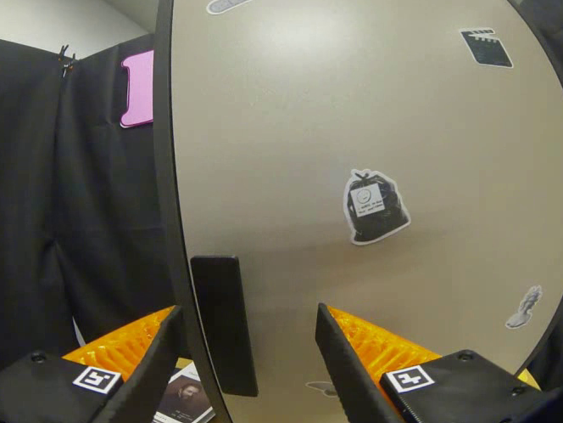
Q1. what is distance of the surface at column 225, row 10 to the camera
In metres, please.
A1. 0.159 m

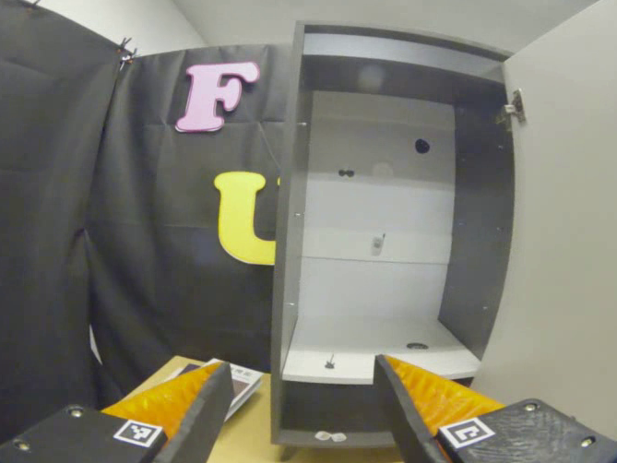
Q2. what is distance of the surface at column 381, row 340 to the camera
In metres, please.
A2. 0.554 m

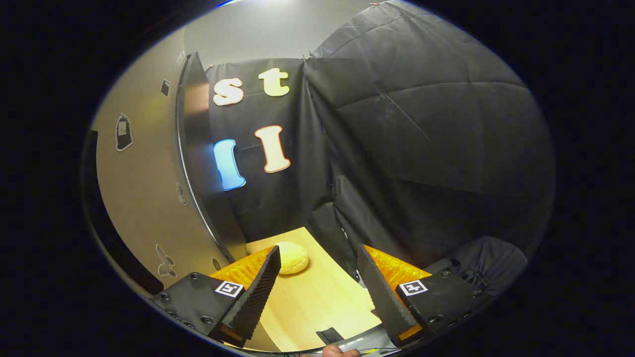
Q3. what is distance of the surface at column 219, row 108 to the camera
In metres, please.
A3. 0.683 m

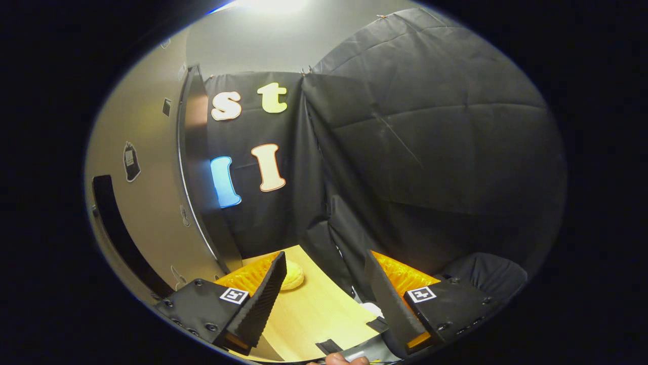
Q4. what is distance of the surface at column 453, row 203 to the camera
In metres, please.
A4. 0.361 m

